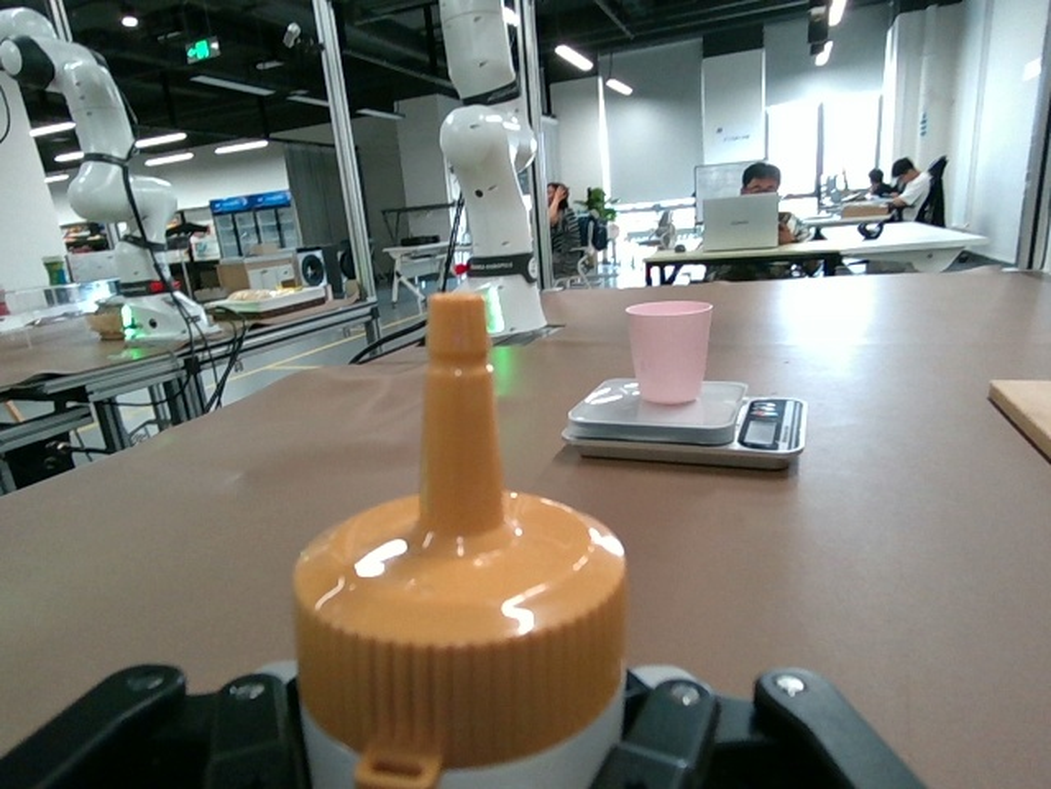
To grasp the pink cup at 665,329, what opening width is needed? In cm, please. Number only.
6.5
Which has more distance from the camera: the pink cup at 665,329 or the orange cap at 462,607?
pink cup
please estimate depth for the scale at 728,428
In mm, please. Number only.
516
